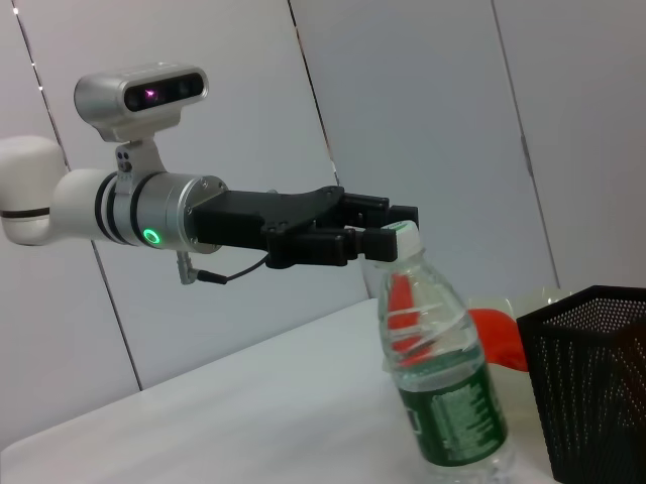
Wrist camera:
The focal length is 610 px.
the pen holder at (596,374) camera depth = 341 millimeters
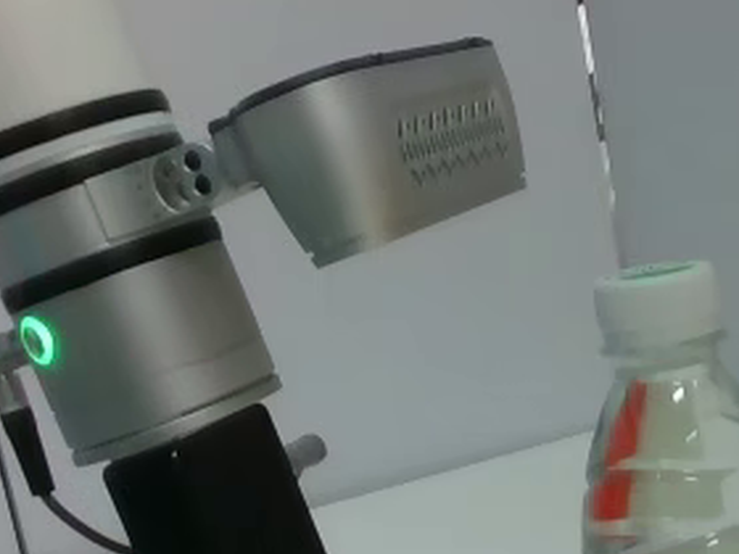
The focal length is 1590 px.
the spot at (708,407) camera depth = 399 millimeters
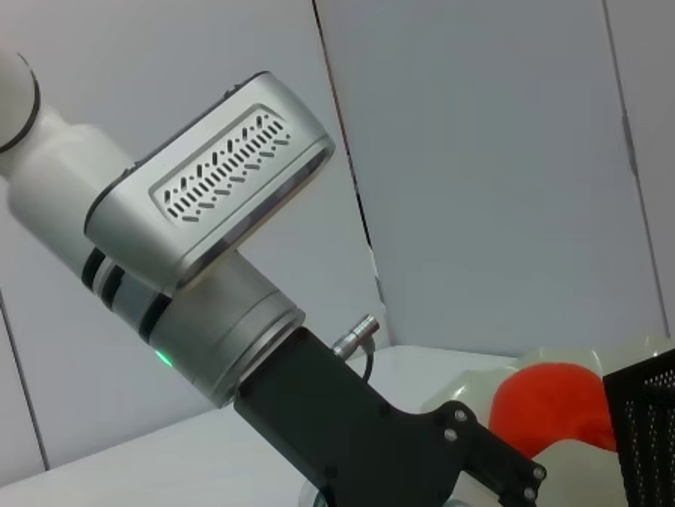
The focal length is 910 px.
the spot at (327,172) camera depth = 1053 millimeters
